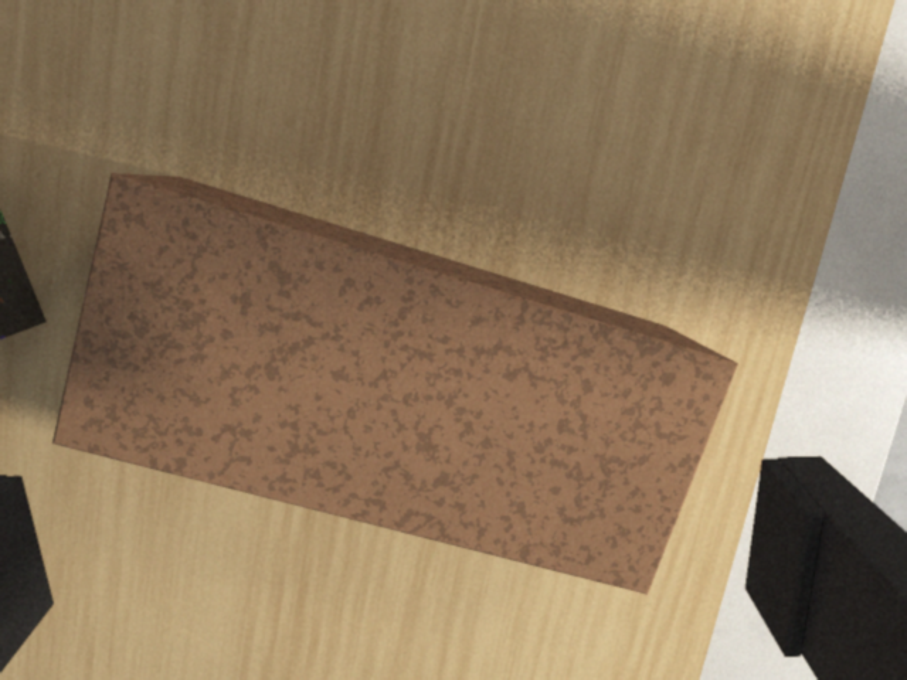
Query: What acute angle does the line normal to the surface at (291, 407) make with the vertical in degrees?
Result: 0°
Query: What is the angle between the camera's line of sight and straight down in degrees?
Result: 13°
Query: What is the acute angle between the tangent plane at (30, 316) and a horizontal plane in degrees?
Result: 90°
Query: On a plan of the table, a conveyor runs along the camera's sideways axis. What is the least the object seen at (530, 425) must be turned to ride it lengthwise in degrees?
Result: 17°
